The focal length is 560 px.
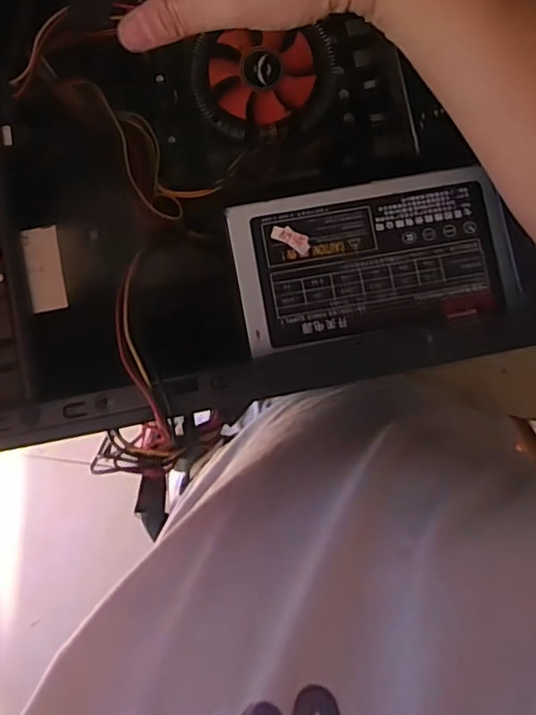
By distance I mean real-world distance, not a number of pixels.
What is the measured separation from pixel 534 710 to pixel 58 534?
4.650 ft

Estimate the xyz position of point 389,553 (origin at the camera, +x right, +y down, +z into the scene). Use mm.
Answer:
(50, 74, 300)

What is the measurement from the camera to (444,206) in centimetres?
28.1

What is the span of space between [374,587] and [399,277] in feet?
0.43

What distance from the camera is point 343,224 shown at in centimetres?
27.7

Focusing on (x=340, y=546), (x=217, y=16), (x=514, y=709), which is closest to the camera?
(x=217, y=16)

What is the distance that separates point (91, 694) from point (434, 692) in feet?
0.43

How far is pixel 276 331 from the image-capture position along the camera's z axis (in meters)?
0.29

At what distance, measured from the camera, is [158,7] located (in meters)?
0.21

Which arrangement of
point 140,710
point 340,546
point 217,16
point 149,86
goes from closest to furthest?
point 217,16, point 140,710, point 340,546, point 149,86

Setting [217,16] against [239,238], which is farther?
[239,238]

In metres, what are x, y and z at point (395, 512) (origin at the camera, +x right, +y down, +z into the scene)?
(0.059, 0.063, 0.324)

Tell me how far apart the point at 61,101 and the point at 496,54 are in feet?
0.72

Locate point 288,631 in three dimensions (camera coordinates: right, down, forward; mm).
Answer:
(4, 97, 277)

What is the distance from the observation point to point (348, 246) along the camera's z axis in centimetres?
28.0

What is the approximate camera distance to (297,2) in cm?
20.3

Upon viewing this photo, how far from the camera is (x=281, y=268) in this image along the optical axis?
279mm

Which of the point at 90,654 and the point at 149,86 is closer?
the point at 90,654

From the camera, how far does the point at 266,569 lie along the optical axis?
30.4cm

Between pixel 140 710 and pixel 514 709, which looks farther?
pixel 140 710

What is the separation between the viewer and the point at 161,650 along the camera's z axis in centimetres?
28.5

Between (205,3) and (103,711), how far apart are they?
287mm
